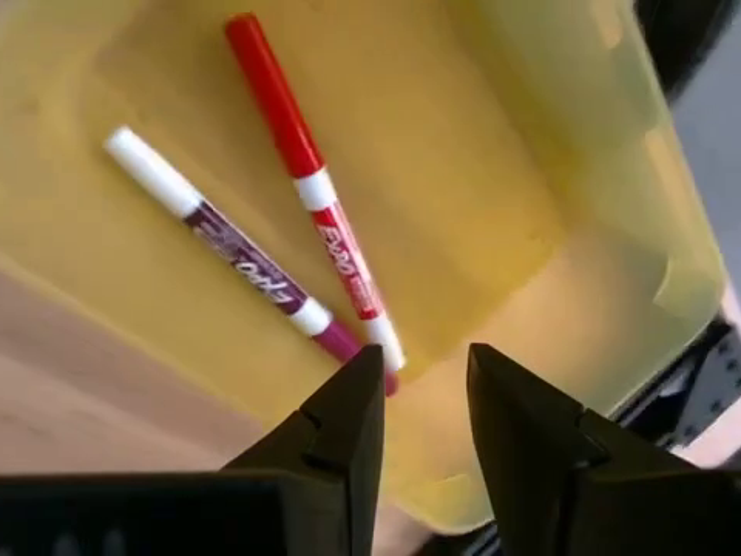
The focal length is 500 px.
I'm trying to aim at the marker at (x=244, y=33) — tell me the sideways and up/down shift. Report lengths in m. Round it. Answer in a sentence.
For a straight-on approach to the marker at (x=244, y=33), shift the end effector 0.05 m to the left and 0.07 m up.
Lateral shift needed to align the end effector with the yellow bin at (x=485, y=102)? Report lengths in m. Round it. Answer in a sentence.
The left/right displacement of the yellow bin at (x=485, y=102) relative to the tool tip is 0.03 m to the right.
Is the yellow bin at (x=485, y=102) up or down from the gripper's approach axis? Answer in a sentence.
To aim directly at the yellow bin at (x=485, y=102), the end effector must shift, in its own frame, up.
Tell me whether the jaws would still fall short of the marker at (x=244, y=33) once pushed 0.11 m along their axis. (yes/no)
No
